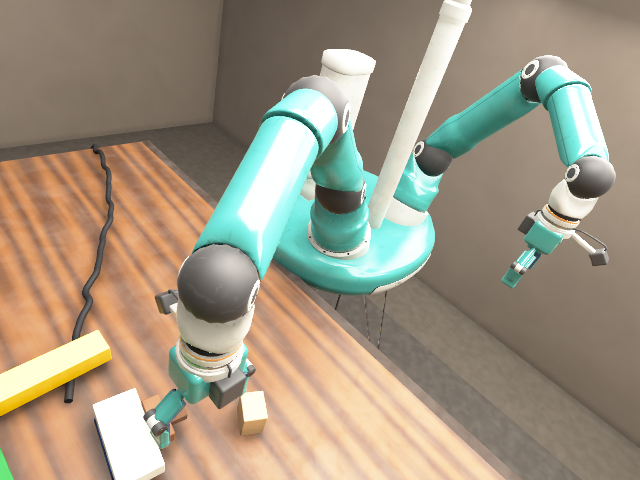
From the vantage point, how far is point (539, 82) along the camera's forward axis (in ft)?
2.666

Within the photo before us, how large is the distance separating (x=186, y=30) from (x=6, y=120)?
48.00 inches

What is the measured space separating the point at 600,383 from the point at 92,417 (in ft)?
6.814

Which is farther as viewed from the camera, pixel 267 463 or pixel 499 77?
pixel 499 77

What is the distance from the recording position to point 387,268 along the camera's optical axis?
983 millimetres

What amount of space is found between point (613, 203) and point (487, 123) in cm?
102.4

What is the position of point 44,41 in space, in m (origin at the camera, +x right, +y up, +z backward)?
(-1.498, 1.079, -2.203)

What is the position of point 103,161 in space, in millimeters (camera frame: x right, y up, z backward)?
(-581, 211, -1088)

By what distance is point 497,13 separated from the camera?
5.512 ft

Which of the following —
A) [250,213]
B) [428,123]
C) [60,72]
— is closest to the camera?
[250,213]

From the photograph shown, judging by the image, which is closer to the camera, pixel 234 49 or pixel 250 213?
pixel 250 213

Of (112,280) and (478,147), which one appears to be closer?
(112,280)

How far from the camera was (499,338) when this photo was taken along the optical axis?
2.129 meters

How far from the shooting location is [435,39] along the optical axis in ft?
2.645

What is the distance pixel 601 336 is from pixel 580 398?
1.189 feet

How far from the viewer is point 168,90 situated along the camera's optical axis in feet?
9.446

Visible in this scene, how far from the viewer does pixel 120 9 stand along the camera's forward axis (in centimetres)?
237.2

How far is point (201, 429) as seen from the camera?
0.642 meters

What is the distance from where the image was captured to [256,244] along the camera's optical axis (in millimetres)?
368

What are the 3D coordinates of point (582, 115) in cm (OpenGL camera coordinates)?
(46.4, 22.0, -71.6)

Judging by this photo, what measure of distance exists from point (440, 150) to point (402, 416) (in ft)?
2.222

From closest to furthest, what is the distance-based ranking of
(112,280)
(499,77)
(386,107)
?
(112,280) < (499,77) < (386,107)

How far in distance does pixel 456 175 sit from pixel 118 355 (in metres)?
1.749
